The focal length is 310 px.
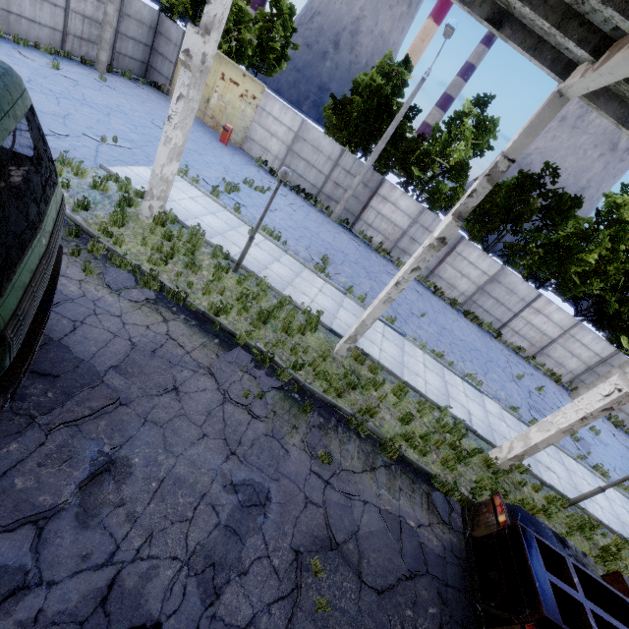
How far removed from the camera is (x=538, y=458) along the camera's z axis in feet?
38.2

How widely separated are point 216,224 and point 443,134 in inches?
651

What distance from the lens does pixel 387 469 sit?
7293mm

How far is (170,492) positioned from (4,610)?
1.82m

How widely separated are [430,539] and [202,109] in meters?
24.7

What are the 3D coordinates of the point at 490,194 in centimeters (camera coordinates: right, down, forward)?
(1141, -779, 2034)

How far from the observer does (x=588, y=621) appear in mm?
4969

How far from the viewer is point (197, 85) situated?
24.8 feet

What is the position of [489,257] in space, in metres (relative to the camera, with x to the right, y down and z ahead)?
(10.78, -3.47, 19.33)

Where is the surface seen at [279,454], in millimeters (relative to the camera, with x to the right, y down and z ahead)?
(-673, 2703, 6070)

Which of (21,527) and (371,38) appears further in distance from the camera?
(371,38)

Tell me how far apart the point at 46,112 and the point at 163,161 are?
638cm

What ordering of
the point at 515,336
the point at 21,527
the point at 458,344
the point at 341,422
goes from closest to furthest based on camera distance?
the point at 21,527
the point at 341,422
the point at 458,344
the point at 515,336

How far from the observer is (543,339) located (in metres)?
20.8

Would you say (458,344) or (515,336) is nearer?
(458,344)

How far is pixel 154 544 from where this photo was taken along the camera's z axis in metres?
4.13

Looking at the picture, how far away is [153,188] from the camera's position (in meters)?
8.70

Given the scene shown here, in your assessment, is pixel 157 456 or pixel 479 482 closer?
pixel 157 456

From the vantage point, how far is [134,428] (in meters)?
5.01

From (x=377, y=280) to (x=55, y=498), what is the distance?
48.6 feet

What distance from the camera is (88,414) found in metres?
4.73

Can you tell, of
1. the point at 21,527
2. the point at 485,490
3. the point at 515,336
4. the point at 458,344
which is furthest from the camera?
the point at 515,336

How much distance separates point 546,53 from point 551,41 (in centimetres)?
16
